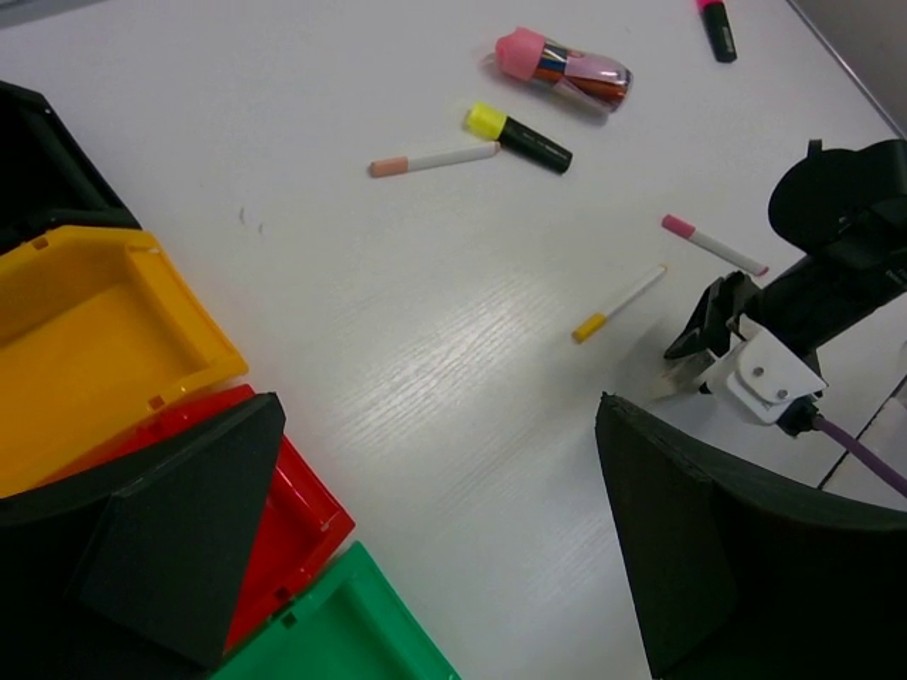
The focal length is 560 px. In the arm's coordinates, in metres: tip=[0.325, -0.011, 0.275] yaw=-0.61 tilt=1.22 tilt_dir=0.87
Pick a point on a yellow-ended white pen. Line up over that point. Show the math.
Yellow-ended white pen: at (620, 305)
Spot straight below the gripper: (362, 489)
Gap right in the picture ≈ 0.222 m
Gap up in the picture ≈ 0.162 m
Picture right, in the arm's axes = (cos(yaw), sin(yaw)) = (cos(-0.61), sin(-0.61)) = (0.820, -0.573)
Picture up, in the arm's axes = (-sin(yaw), cos(yaw)) = (0.573, 0.820)
Move = gap right × picture right + gap up × picture up = 0.222 × (0.820, -0.573) + 0.162 × (0.573, 0.820) = (0.275, 0.006) m
Goal = tip + move = (0.325, -0.011) + (0.275, 0.006) = (0.600, -0.005) m
Distance to move = √(0.275² + 0.006²) = 0.275 m
Lined up to begin with (within 0.02 m)? 0.275 ≥ 0.02, so no
